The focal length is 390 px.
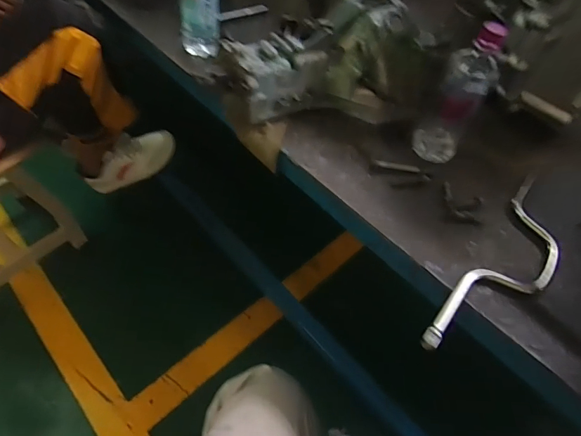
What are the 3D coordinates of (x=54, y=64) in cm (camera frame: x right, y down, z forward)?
(-44.3, -28.8, 74.1)

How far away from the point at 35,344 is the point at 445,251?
107.9 cm

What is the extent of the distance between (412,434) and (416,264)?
1.489ft

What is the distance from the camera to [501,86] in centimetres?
64.6

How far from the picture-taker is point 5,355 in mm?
1022

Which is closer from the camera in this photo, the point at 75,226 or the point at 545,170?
the point at 545,170

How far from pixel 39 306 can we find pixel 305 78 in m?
1.002

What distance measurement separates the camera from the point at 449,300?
1.521 ft

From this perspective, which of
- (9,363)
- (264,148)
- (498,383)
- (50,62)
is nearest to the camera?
(264,148)

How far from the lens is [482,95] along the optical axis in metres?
0.545

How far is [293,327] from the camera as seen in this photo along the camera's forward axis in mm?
987

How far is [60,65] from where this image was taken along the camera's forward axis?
748 millimetres

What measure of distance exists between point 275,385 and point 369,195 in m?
0.320

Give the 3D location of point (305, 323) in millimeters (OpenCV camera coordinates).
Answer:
(37, 260, 971)

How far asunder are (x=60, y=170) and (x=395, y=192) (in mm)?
1013

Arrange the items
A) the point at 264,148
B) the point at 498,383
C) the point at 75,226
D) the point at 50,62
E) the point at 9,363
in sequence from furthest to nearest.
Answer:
the point at 75,226 → the point at 9,363 → the point at 498,383 → the point at 50,62 → the point at 264,148

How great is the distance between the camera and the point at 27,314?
1.101m

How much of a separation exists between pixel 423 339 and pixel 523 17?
49.3 centimetres

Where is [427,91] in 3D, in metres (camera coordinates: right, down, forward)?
(0.226, -0.209, 0.649)

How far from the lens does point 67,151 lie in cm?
114.6

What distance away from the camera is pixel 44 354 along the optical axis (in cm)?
104.9

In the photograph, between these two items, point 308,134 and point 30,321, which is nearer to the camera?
point 308,134
